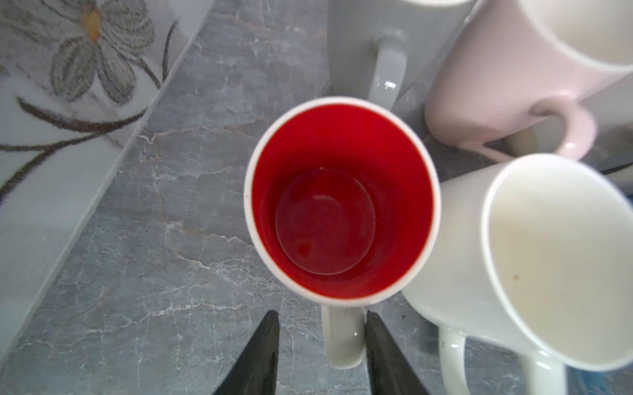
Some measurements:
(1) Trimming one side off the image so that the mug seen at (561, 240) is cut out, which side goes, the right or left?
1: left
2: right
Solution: 2
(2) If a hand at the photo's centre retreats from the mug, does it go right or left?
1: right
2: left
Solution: 2
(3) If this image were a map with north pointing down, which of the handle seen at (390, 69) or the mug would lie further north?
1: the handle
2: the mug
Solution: 2
